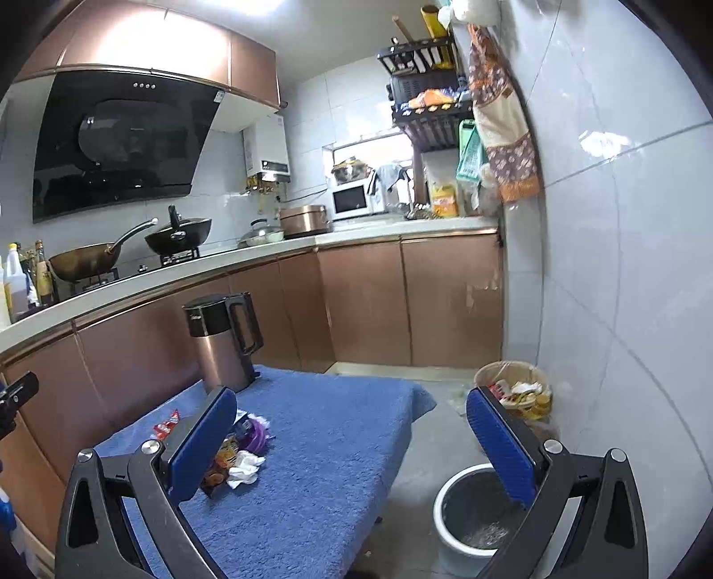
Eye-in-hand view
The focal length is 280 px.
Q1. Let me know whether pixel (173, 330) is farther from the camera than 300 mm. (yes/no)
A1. yes

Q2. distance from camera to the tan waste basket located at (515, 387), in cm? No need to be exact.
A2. 79 cm

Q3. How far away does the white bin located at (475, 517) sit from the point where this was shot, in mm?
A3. 497 mm

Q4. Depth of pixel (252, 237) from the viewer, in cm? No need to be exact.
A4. 151 cm

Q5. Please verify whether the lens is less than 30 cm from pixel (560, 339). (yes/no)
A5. no

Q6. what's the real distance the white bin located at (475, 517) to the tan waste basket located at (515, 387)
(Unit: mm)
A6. 467 mm

